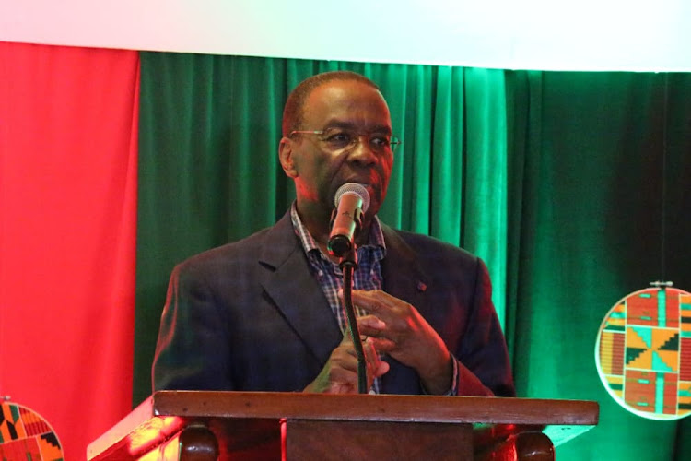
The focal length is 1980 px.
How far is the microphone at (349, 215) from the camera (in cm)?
327.1
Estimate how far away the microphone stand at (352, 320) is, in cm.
311.5
